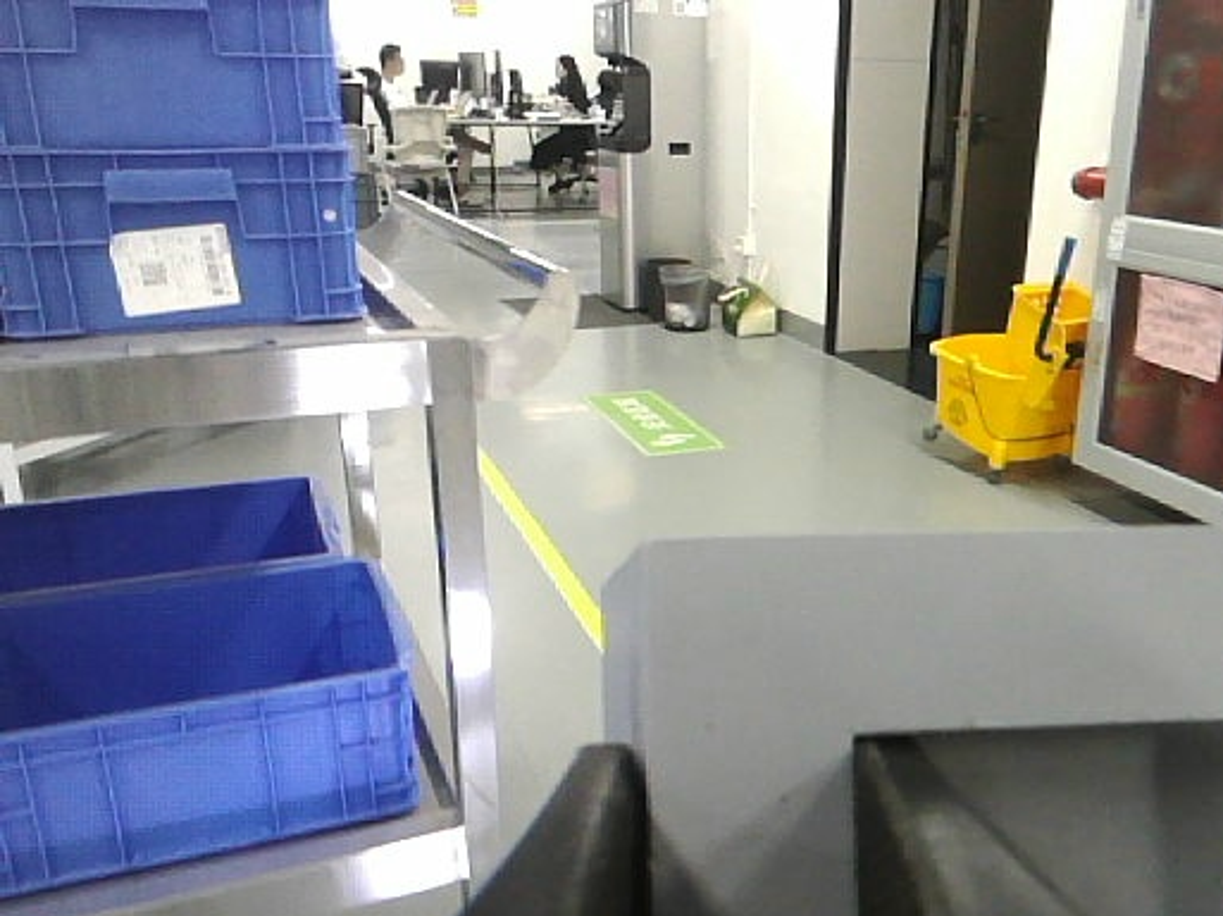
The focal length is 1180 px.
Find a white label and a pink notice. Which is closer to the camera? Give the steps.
White label: at (175, 268), depth: about 107.8 cm
Pink notice: at (1181, 325), depth: about 287.6 cm
Compare the depths: 107.8 < 287.6
Answer: white label
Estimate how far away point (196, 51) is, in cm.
100.2
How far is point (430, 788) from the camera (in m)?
1.27
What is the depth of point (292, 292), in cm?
112.5
